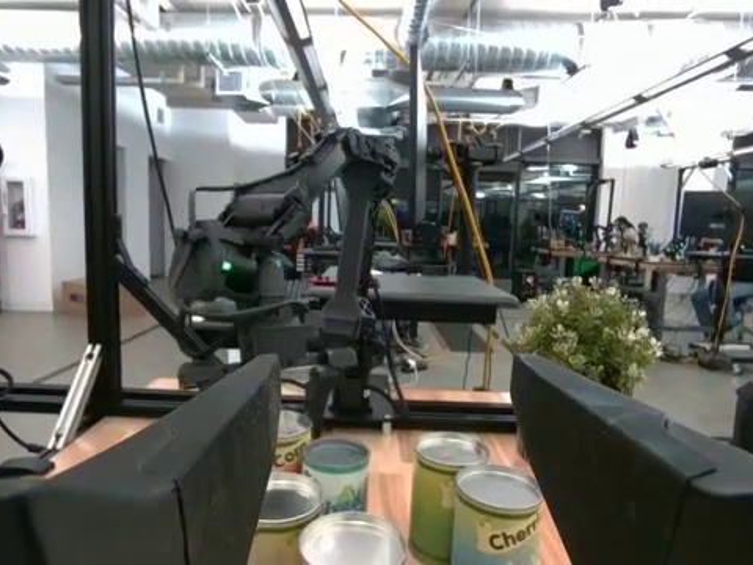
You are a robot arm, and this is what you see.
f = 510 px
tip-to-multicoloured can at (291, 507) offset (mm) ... left 56, down 216 and forward 184
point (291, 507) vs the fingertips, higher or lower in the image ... lower
